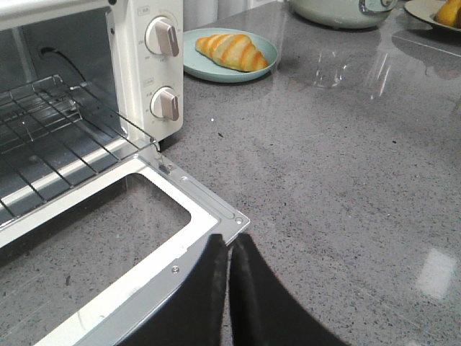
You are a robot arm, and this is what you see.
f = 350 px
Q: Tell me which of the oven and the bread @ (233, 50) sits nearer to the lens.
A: the oven
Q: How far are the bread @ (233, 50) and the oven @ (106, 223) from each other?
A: approximately 15 in
